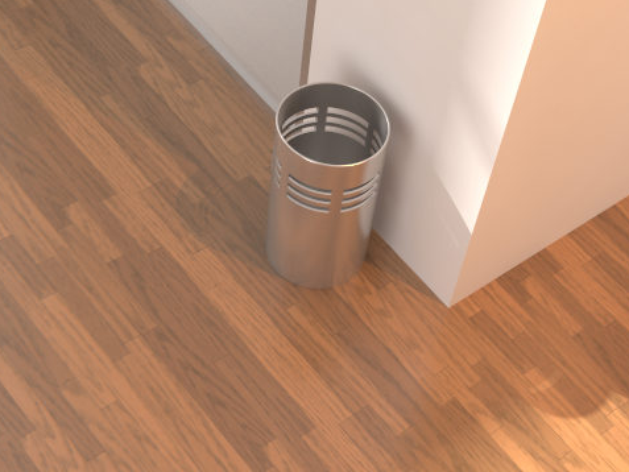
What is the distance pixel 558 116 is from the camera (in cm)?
247

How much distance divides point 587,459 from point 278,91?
124cm

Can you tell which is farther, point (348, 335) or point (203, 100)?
point (203, 100)

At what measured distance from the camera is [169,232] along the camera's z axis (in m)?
2.92

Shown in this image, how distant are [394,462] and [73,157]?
113 centimetres

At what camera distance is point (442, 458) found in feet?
8.51

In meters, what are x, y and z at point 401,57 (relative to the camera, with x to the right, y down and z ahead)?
(0.19, -0.38, 2.53)

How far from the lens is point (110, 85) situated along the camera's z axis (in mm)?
3193

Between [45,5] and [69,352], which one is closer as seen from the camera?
[69,352]

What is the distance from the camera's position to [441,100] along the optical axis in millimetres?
2485

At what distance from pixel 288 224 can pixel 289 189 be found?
0.12 meters

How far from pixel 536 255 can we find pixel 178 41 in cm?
115

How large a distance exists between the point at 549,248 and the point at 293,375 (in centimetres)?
77

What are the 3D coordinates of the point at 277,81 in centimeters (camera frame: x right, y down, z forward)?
(-9, -40, 308)

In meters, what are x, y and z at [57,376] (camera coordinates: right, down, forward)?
(-0.56, 0.31, 2.65)

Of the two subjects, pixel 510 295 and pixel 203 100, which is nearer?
pixel 510 295

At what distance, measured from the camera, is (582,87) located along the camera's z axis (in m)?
2.44

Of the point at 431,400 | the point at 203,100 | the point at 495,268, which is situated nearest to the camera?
the point at 431,400

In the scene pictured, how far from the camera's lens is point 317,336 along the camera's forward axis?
2765mm

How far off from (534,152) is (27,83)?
4.54ft

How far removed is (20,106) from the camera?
3119mm

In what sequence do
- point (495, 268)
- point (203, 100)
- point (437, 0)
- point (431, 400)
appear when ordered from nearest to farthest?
point (437, 0), point (431, 400), point (495, 268), point (203, 100)

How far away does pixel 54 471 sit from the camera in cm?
251
